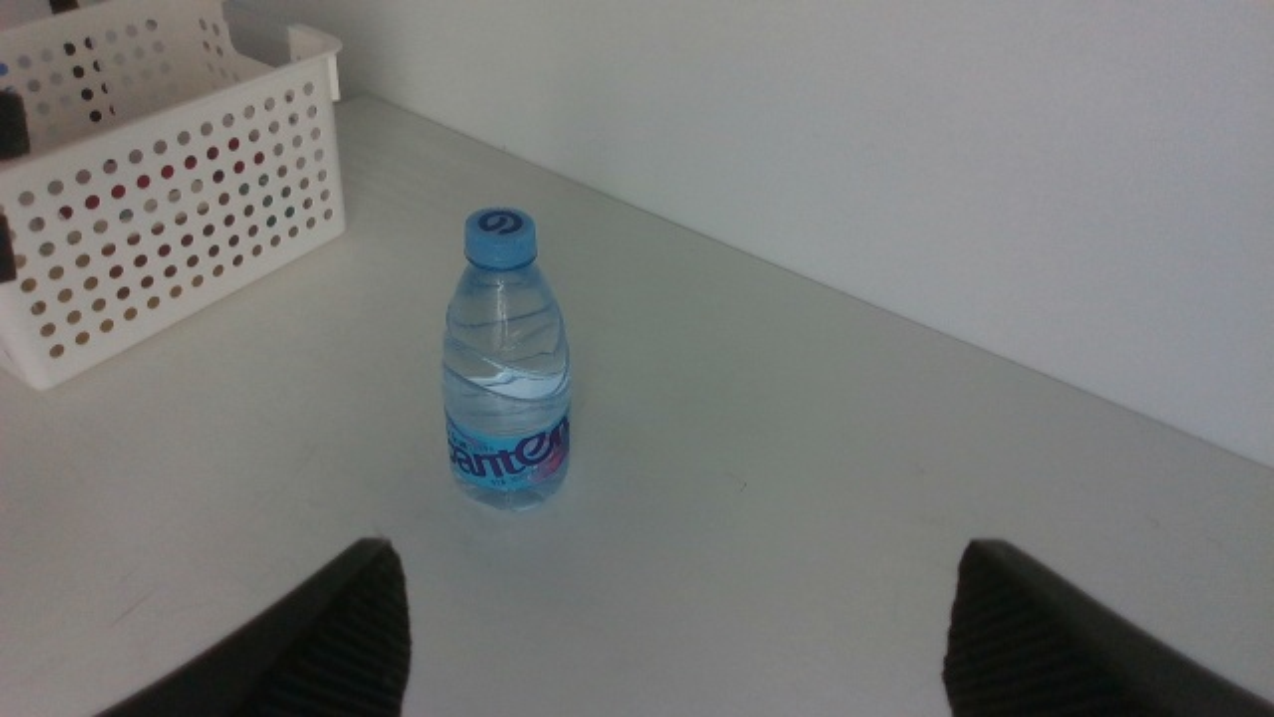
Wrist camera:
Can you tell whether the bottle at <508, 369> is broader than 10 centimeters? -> no
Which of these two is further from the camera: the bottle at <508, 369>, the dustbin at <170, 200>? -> the dustbin
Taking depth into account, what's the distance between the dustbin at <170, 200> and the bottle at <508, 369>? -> around 266 millimeters
